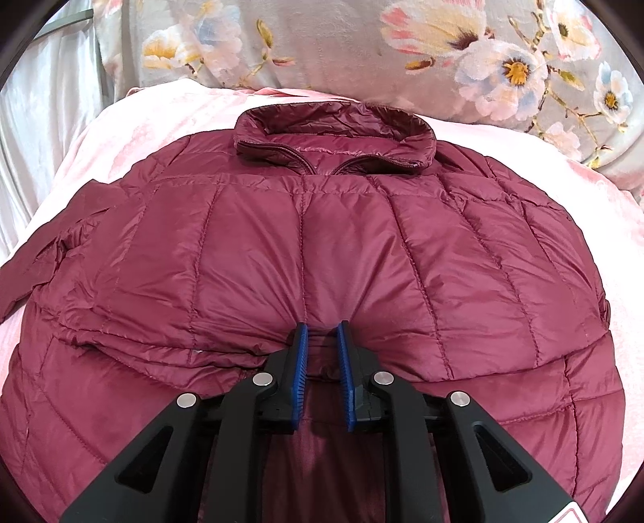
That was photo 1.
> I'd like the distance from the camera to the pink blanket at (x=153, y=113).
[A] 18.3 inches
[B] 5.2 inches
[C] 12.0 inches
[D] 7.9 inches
[C] 12.0 inches
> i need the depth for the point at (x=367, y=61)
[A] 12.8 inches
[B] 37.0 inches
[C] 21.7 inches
[A] 12.8 inches
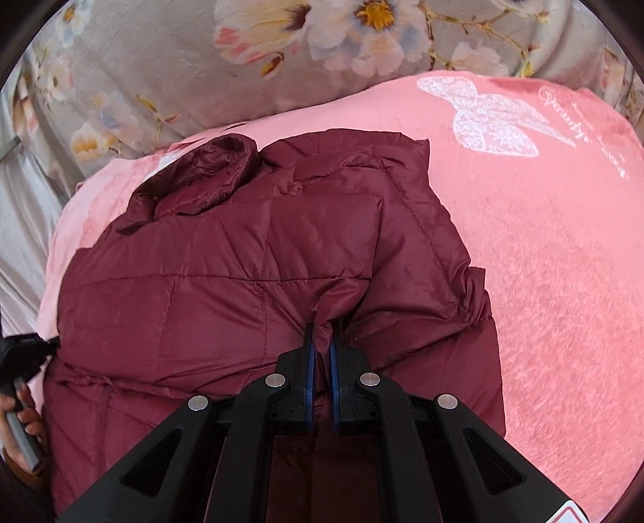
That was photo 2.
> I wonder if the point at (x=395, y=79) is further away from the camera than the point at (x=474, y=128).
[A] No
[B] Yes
[B] Yes
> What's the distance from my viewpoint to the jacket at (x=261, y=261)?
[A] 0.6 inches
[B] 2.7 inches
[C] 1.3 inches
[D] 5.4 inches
[D] 5.4 inches
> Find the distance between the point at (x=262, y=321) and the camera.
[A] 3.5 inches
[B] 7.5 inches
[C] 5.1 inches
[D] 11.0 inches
[C] 5.1 inches
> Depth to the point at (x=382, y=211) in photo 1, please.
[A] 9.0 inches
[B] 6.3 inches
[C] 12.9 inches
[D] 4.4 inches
[B] 6.3 inches
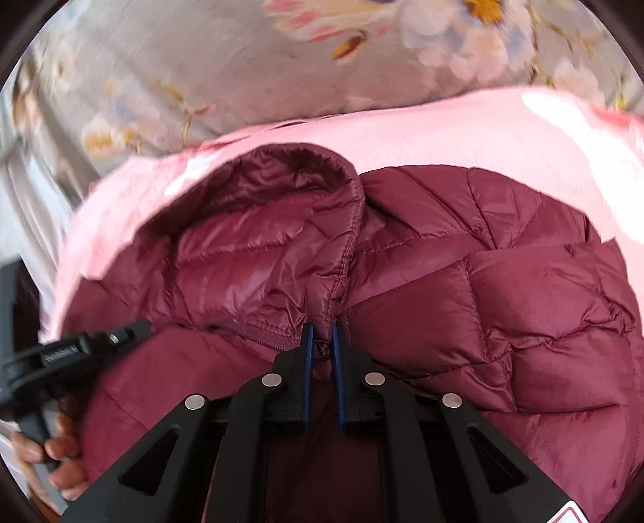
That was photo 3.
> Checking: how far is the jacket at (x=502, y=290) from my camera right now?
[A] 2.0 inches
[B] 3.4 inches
[B] 3.4 inches
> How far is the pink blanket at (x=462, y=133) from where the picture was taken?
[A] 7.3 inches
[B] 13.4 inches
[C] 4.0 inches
[A] 7.3 inches
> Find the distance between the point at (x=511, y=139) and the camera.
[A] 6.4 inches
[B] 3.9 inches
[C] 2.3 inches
[A] 6.4 inches
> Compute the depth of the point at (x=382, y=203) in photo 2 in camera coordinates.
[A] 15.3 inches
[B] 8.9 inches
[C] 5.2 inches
[C] 5.2 inches
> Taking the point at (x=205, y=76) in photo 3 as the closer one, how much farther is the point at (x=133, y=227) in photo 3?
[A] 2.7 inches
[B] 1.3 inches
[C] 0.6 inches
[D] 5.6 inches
[A] 2.7 inches
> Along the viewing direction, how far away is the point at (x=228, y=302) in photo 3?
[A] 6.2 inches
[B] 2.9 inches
[A] 6.2 inches
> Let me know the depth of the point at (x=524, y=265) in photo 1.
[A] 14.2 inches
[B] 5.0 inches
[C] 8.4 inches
[B] 5.0 inches
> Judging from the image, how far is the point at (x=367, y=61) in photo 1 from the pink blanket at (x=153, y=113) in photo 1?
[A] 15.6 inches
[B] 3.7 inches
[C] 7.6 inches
[A] 15.6 inches
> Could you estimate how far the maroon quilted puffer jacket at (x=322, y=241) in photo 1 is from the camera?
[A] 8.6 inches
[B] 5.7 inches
[B] 5.7 inches
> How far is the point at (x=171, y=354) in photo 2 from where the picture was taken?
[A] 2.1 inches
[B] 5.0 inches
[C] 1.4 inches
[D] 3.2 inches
[B] 5.0 inches
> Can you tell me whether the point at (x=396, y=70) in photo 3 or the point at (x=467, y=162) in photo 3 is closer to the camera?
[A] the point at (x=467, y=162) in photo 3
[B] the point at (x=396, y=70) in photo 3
[A] the point at (x=467, y=162) in photo 3
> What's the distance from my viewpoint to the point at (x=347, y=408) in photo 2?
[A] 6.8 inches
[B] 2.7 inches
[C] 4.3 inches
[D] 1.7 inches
[B] 2.7 inches
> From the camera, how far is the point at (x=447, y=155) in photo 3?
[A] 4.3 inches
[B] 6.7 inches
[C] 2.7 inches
[B] 6.7 inches
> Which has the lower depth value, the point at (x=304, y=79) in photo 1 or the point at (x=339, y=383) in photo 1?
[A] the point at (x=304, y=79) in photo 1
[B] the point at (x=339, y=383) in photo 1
[B] the point at (x=339, y=383) in photo 1
